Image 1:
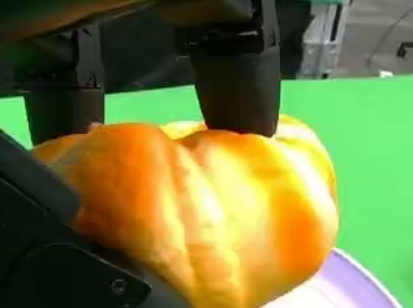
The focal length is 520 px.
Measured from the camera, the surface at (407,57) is 124 inches away.
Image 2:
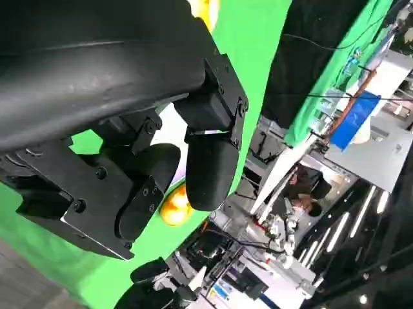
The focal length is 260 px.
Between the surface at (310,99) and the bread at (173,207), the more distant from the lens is the surface at (310,99).
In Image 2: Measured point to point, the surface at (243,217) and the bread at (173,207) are 89 inches apart.
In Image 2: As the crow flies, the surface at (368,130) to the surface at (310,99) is 13 inches.
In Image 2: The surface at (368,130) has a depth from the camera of 41 inches.
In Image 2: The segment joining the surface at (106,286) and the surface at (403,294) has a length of 172 inches.
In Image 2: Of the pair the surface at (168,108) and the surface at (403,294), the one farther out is the surface at (403,294).
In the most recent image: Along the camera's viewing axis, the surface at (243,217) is 105 inches out.
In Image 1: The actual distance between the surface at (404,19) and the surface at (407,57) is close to 22 inches.
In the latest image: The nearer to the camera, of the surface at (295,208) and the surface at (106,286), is the surface at (106,286).
